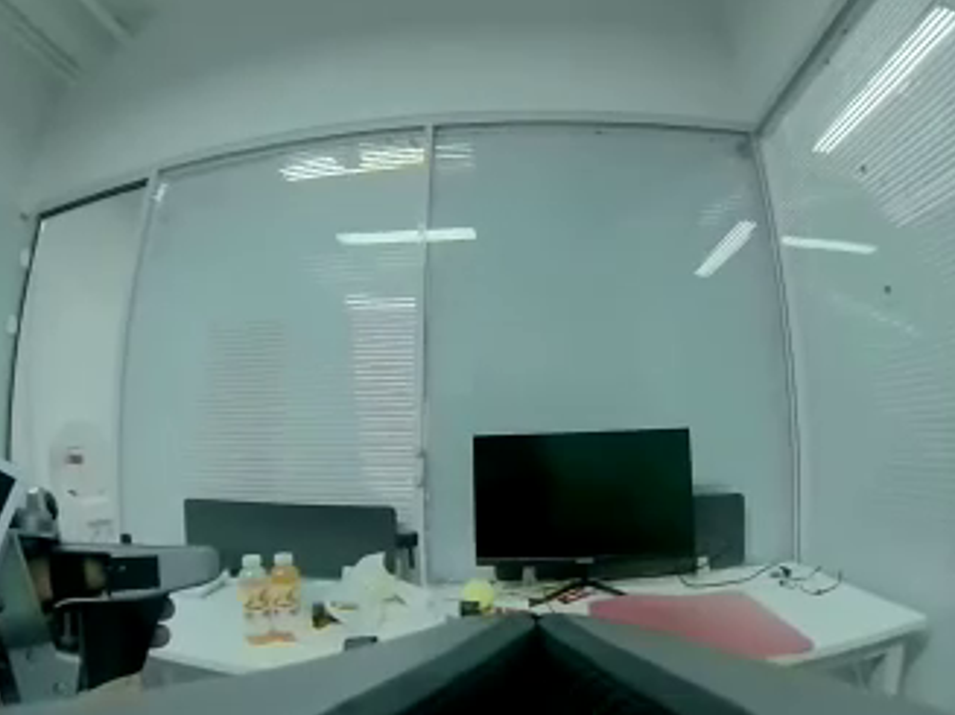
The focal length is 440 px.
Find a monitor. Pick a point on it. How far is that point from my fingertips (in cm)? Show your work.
Where the fingertips would meet: pixel (504, 610), depth ≈ 10.7 cm
Monitor: pixel (582, 494), depth ≈ 120.3 cm
Ahead = object depth - fingertip depth = 120.3 - 10.7 = 109.6 cm
Right of the fingertips ≈ 14.9 cm
Down from the fingertips ≈ 20.1 cm
Straight-line distance = √(ahead² + right² + down²) = √(109.6² + 14.9² + 20.1²) = 112.4 cm
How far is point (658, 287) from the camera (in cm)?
144.7
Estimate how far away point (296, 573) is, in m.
0.91
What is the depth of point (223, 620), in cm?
93.6
